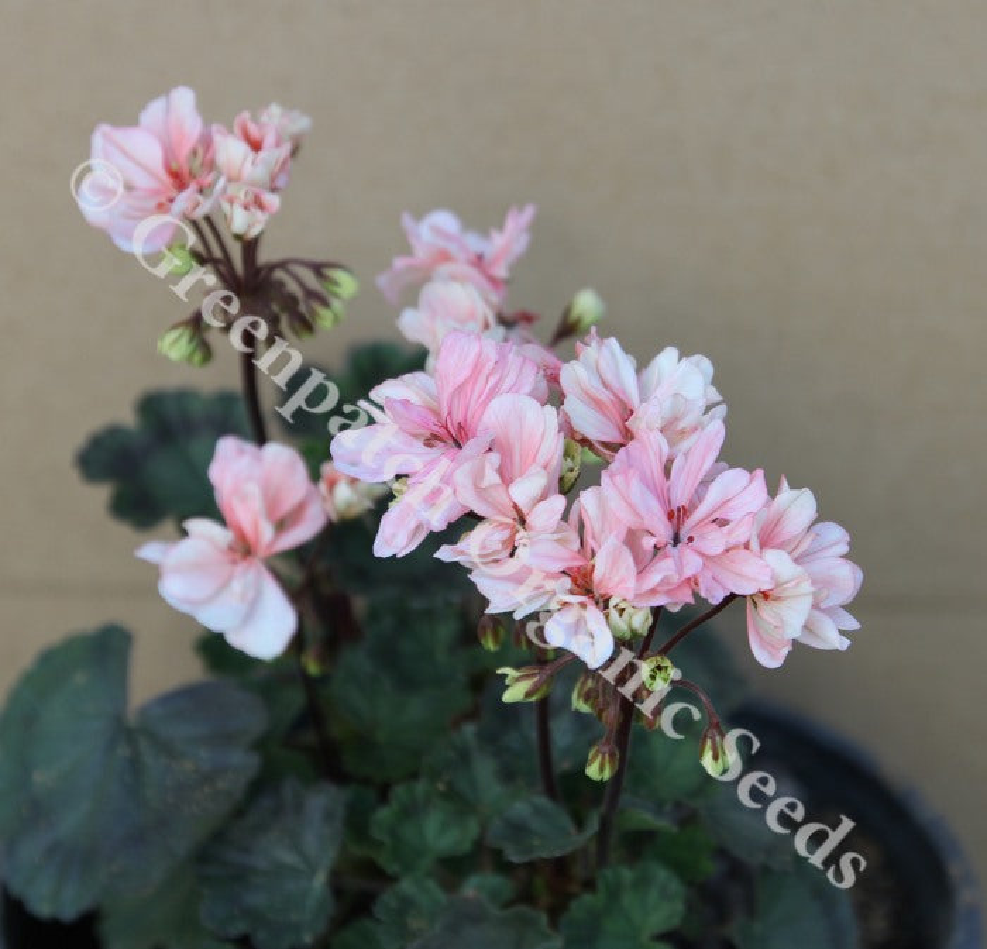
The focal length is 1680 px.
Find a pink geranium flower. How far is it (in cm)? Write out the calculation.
Position in the image: (432, 433)
Opposite edges: (375, 552), (499, 343)
Size in the image = sqrt((499 - 375)^2 + (552 - 343)^2) = 243 px
Real size ≈ 4.6 cm
Distance = focal length * real size / size in the image = 1680 * 4.6 / 243 = 31.8 cm
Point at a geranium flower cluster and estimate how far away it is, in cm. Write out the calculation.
Position in the image: (535, 450)
Opposite edges: (382, 285), (843, 645)
Size in the image = sqrt((843 - 382)^2 + (645 - 285)^2) = 585 px
Real size ≈ 10.8 cm
Distance = focal length * real size / size in the image = 1680 * 10.8 / 585 = 31.0 cm
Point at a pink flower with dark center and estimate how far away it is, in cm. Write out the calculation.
Position in the image: (241, 546)
Opposite edges: (219, 631), (270, 444)
Size in the image = sqrt((270 - 219)^2 + (631 - 444)^2) = 194 px
Real size ≈ 4.0 cm
Distance = focal length * real size / size in the image = 1680 * 4.0 / 194 = 34.6 cm
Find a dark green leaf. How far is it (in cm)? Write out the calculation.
Position in the image: (162, 456)
Opposite edges: (110, 497), (238, 396)
Size in the image = sqrt((238 - 110)^2 + (497 - 396)^2) = 163 px
Real size ≈ 4.6 cm
Distance = focal length * real size / size in the image = 1680 * 4.6 / 163 = 47.4 cm
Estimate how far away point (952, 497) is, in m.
0.533
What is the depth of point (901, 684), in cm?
58.7
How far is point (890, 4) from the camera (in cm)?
43.9
